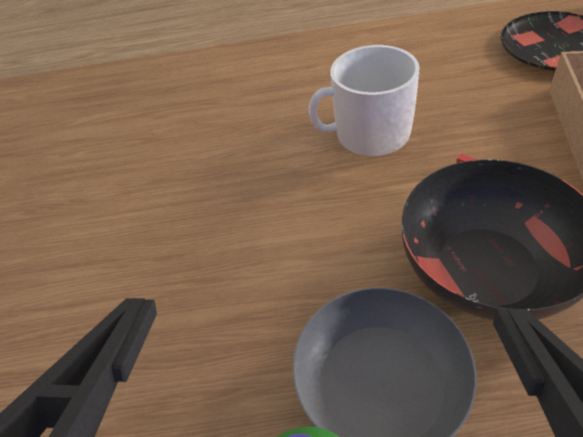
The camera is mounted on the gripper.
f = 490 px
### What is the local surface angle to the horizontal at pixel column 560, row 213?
62°.

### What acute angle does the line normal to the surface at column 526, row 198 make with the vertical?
58°.

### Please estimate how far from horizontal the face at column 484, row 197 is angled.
50°.

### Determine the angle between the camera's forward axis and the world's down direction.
41°.

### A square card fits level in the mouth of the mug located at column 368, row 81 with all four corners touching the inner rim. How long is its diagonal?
9 centimetres.

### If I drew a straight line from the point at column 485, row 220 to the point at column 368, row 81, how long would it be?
23 centimetres.

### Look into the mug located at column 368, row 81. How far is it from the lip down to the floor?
9 centimetres.

